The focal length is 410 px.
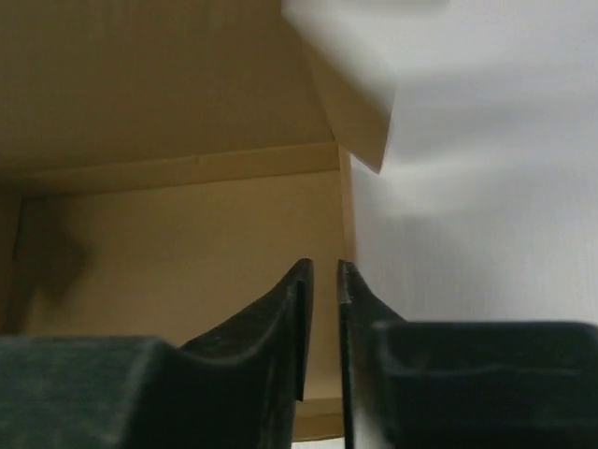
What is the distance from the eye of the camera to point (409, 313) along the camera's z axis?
0.200 metres

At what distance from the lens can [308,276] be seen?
5.78 inches

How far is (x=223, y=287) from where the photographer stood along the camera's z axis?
0.219m

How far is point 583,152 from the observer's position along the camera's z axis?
203 millimetres

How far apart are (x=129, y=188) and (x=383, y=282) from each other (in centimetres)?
15.3

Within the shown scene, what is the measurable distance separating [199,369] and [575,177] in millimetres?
225

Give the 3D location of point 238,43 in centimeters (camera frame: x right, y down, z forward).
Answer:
(-1.8, -5.5, 12.5)

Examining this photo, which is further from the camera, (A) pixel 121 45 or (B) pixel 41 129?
(B) pixel 41 129

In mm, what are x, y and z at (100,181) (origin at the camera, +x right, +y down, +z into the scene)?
(-109, -24, 235)

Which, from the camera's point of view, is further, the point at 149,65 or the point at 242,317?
the point at 149,65

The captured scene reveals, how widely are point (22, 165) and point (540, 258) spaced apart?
0.875ft

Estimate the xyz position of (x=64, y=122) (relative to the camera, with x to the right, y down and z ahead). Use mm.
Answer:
(-95, -42, 174)

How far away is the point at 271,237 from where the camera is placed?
221 mm

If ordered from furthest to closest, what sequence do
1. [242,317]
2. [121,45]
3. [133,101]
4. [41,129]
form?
[41,129]
[133,101]
[121,45]
[242,317]

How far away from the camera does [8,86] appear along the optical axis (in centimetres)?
14.8

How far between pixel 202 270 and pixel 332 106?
0.380 feet

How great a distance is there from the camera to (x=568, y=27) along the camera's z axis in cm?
22.3

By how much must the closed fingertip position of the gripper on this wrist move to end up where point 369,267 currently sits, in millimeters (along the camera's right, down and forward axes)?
(27, 5, 60)

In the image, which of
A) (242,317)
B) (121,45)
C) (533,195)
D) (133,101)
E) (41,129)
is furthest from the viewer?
(533,195)

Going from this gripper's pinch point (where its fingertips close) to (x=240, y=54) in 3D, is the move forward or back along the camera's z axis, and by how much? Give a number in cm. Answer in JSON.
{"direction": "back", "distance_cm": 1.9}

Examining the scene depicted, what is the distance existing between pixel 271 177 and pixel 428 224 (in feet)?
0.295

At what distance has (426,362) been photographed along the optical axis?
3.2cm

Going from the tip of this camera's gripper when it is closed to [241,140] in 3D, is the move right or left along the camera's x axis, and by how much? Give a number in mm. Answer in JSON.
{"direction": "left", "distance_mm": 36}

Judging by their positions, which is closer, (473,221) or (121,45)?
(121,45)

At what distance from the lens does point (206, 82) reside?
0.146m

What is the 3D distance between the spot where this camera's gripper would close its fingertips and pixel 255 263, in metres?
0.077

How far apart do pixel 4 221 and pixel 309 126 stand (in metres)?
0.185
